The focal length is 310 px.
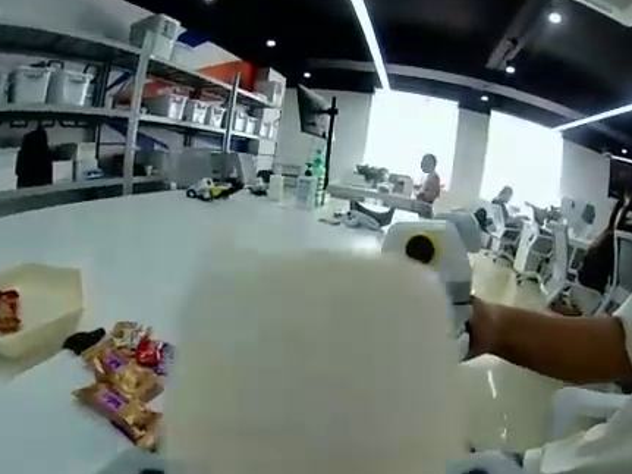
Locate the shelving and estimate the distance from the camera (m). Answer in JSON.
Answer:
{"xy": [84, 100], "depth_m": 1.579}

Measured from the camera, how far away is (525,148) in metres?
4.426

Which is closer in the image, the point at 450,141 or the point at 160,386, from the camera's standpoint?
the point at 160,386

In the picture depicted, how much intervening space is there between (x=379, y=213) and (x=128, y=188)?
202.0 cm

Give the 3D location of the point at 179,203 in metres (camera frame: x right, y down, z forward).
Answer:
(-0.510, -0.130, 1.076)

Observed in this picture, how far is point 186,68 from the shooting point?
8.173 feet

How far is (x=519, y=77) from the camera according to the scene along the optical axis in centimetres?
350.4

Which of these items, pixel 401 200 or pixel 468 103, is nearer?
pixel 401 200

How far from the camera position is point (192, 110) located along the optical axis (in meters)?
2.718

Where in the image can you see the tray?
(19, 310)

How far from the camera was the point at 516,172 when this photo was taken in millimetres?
4533

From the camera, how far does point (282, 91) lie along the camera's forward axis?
15.874 feet

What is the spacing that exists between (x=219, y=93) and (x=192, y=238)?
352.1cm

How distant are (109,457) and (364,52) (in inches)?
200.77

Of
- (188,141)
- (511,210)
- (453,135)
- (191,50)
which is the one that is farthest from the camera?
(453,135)

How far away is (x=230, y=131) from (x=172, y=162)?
962 millimetres

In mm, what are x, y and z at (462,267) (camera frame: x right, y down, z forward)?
(108, 22, 208)

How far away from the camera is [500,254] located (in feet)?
14.070

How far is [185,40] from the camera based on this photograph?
300.3 cm
